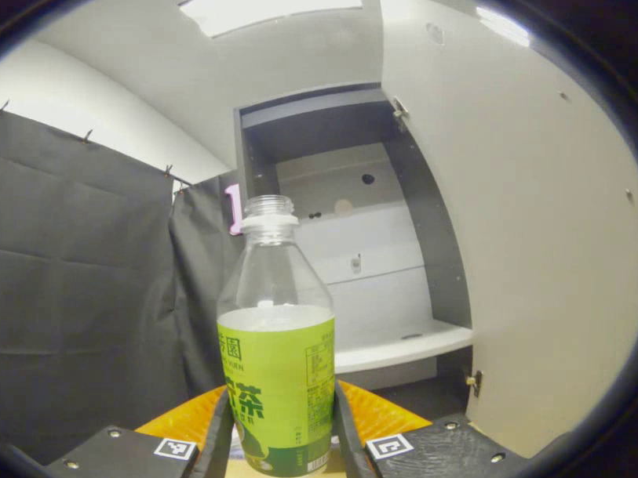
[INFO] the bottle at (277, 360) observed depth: 0.10 m.
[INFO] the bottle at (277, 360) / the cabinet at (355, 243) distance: 0.60 m.
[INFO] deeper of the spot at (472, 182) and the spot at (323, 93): The spot at (323, 93).
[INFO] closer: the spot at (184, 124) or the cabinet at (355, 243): The cabinet at (355, 243).
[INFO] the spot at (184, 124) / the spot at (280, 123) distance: 2.40 m.
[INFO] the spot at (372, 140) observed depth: 0.74 m.
